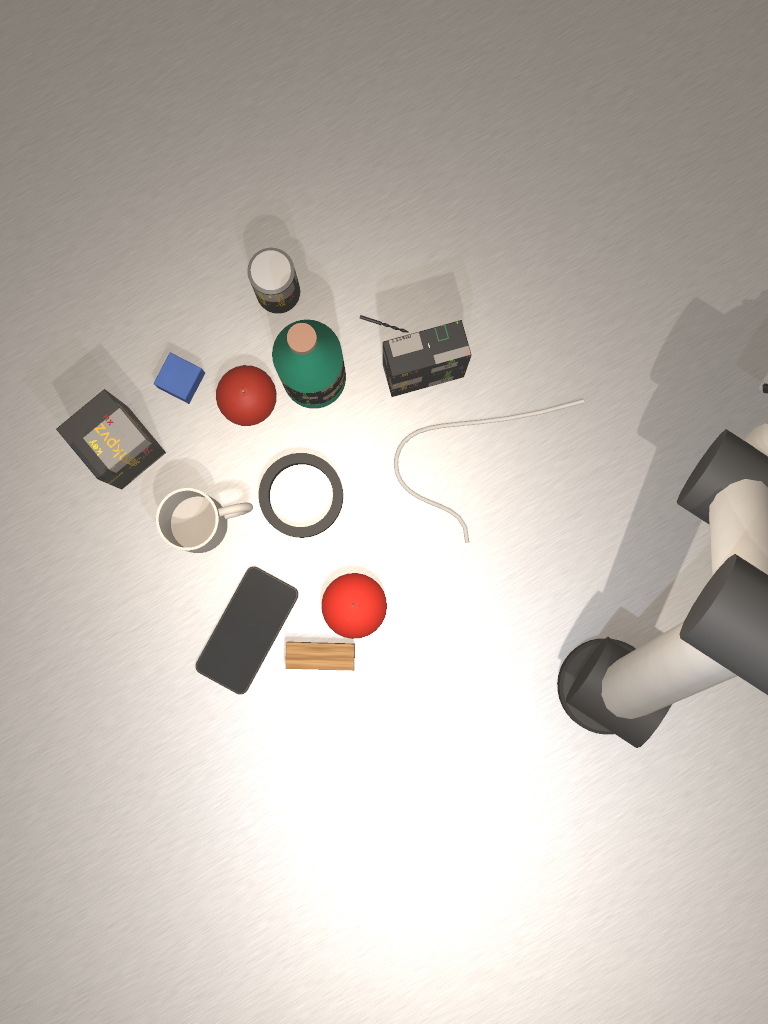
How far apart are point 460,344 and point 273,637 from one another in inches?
16.67

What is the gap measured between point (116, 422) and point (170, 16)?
0.541m

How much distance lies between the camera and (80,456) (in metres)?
1.825

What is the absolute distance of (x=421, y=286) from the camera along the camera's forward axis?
2007mm

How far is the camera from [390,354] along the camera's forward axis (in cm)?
182.0

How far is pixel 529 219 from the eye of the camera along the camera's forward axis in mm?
2011

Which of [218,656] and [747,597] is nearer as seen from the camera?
[747,597]

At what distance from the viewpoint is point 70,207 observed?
201.3cm

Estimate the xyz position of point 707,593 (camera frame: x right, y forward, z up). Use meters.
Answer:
(0.274, 1.416, -0.069)

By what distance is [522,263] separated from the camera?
200.8 centimetres

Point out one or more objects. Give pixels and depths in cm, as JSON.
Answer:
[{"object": "mug", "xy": [195, 520], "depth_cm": 198.8}, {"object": "box", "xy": [111, 440], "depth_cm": 182.6}]

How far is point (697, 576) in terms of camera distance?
198.8cm

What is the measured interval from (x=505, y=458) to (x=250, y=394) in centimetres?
31.4

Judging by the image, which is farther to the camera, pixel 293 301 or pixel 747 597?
pixel 293 301

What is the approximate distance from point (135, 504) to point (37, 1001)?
594 millimetres

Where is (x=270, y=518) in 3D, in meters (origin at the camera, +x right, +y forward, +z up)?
(-0.134, 1.968, -0.008)

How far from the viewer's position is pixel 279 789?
1.975 m

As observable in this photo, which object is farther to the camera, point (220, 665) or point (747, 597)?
point (220, 665)
